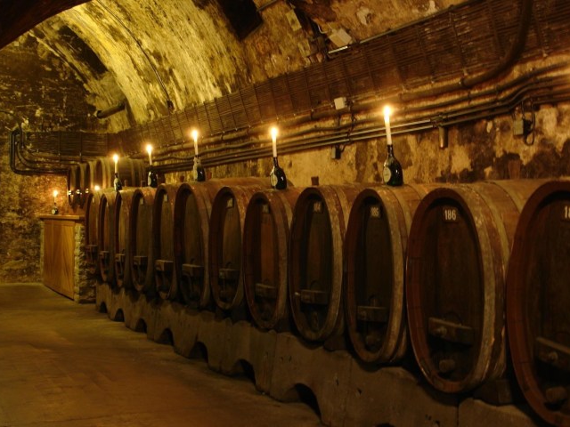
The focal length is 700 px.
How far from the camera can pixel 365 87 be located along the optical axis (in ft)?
18.4

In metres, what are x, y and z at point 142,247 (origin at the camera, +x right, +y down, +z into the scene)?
(-1.41, 0.34, 6.94)

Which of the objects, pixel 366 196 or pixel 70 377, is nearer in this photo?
pixel 366 196

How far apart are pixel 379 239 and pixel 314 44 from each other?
9.49ft

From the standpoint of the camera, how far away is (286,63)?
6727 millimetres

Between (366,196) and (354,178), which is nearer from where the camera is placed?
(366,196)

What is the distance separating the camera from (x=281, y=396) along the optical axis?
182 inches

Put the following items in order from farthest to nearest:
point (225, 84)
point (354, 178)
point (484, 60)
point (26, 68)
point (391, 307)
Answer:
point (26, 68)
point (225, 84)
point (354, 178)
point (484, 60)
point (391, 307)

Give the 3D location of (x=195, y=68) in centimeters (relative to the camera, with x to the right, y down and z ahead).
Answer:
(-110, -180, 865)

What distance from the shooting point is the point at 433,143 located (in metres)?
4.86

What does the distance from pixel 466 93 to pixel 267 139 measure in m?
2.98

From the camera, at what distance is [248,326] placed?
5.21 m

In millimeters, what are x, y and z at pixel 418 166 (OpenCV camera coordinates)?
(949, -333, 4982)

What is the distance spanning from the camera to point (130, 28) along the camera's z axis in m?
9.39

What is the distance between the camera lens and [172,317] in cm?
643

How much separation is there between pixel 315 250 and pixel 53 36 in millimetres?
8900

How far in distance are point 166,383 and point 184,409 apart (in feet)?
2.29

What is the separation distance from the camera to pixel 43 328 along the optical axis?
7.44 metres

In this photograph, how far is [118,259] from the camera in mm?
7437

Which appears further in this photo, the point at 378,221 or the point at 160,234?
the point at 160,234

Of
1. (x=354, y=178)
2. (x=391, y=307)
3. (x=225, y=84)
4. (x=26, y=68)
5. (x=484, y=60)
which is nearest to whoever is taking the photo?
(x=391, y=307)

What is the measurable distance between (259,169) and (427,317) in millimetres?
4300

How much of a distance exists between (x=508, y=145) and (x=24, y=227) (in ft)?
32.3
